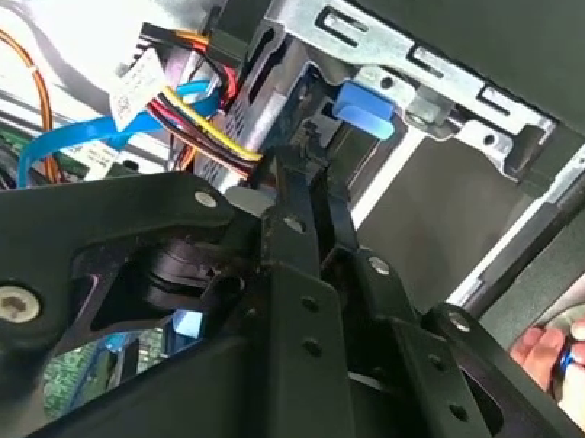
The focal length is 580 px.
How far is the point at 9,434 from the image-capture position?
0.064m

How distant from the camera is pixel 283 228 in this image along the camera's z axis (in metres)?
0.120

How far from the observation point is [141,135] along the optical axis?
31.3 cm

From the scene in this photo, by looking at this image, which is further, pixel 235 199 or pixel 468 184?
pixel 468 184

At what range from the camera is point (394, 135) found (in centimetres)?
16.8

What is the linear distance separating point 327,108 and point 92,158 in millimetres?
143

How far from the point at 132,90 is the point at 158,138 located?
15.8cm

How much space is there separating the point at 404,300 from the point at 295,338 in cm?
4.4

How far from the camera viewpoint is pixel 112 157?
0.867 ft

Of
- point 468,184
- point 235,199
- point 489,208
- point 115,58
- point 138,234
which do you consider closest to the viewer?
point 138,234

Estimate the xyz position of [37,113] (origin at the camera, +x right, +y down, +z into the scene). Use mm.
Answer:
(-135, -56, 298)

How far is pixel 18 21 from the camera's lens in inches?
10.92

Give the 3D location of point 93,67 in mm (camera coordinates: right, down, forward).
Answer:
(-104, -79, 296)

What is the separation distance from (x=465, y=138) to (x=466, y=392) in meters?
0.094

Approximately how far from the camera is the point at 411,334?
99 millimetres

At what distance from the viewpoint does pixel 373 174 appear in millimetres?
174

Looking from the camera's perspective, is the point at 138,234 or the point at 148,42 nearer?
the point at 138,234

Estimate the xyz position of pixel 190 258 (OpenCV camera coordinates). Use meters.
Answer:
(-0.019, 0.008, 0.109)

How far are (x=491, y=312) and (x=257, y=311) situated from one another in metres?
0.115

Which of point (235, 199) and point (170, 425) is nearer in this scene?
point (170, 425)

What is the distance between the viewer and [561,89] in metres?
0.144

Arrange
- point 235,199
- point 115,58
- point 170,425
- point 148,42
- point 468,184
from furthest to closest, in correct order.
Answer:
point 115,58, point 468,184, point 148,42, point 235,199, point 170,425

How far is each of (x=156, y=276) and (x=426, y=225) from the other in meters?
0.161
